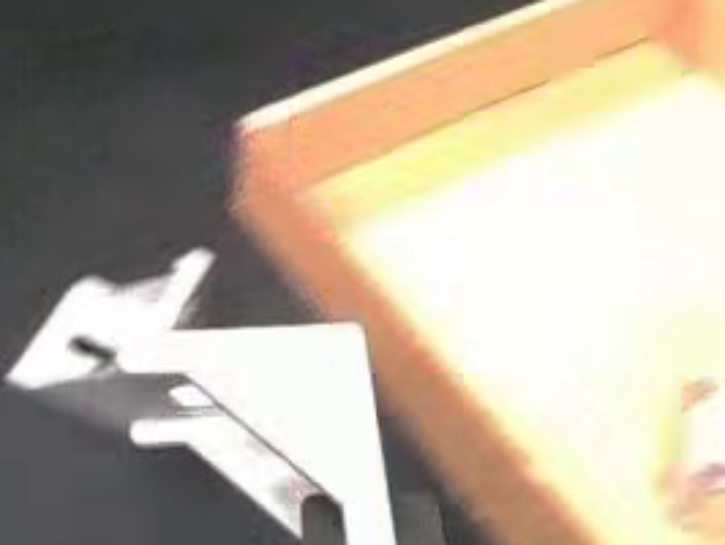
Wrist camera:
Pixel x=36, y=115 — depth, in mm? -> approximately 349 mm
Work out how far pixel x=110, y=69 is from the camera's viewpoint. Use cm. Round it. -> approximately 37 cm
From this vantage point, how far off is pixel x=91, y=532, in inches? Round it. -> approximately 11 in
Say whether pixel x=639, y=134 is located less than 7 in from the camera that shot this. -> no
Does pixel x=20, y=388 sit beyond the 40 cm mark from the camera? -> no
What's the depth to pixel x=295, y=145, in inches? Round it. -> approximately 13 in
